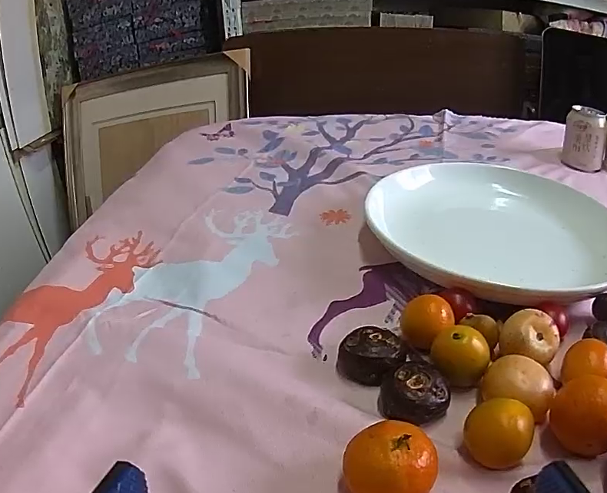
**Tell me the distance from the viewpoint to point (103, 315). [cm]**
35.3cm

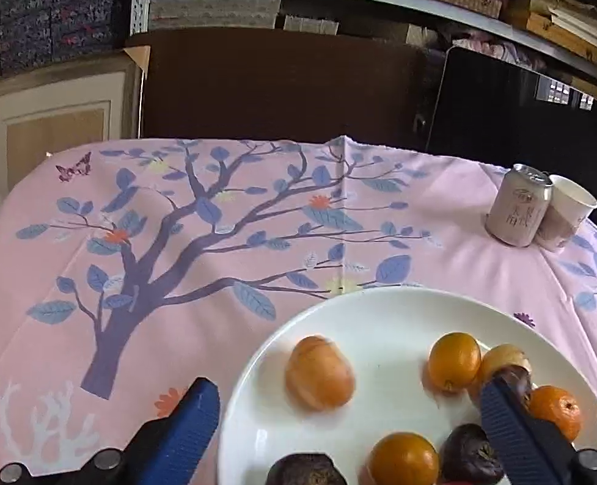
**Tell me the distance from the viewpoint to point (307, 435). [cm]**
19.4cm

